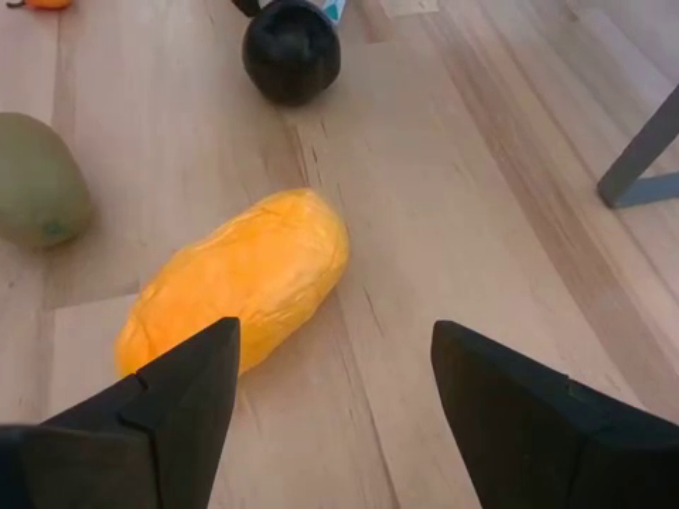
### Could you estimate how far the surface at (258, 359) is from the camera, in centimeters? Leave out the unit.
17.5

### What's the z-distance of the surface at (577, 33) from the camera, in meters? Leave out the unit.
0.340

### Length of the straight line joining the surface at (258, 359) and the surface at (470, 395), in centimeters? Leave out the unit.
10.4

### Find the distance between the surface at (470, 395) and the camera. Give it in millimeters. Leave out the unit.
89

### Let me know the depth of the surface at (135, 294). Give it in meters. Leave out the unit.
0.212

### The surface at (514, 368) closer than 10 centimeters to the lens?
Yes

